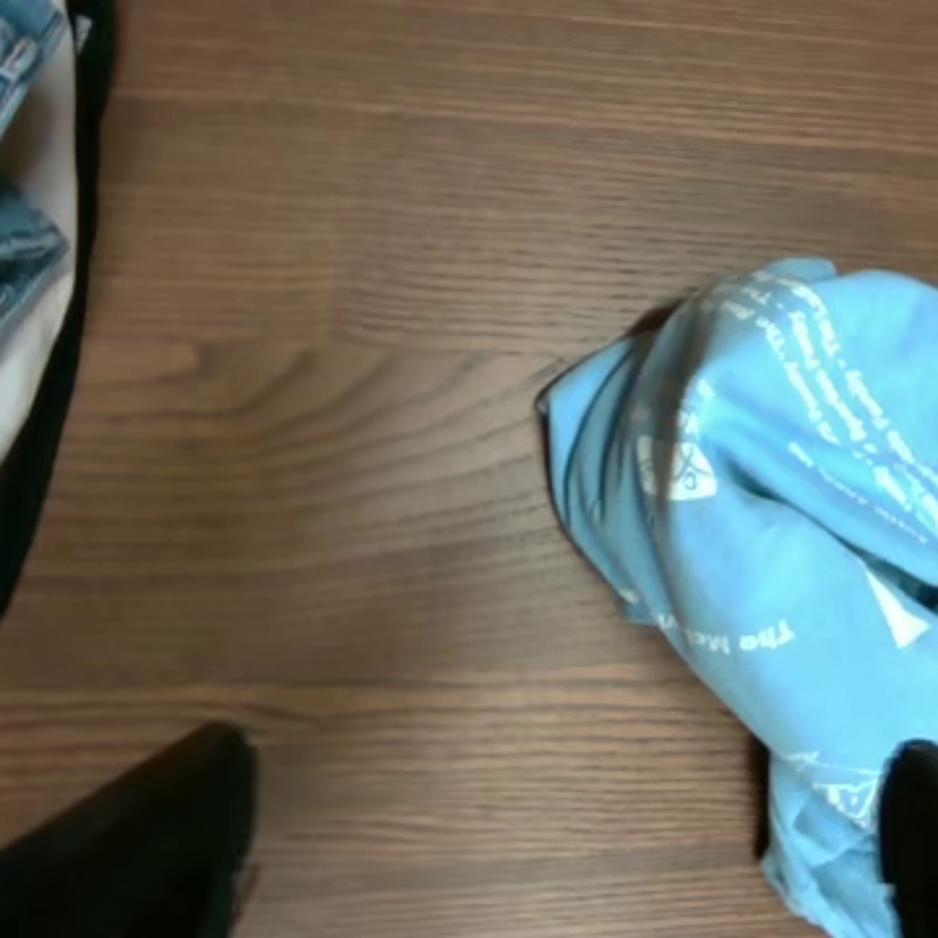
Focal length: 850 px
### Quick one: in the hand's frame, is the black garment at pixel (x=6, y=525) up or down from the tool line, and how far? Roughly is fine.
Down by 6cm

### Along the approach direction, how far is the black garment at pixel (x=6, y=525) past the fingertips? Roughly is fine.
16cm

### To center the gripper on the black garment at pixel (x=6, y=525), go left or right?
Left

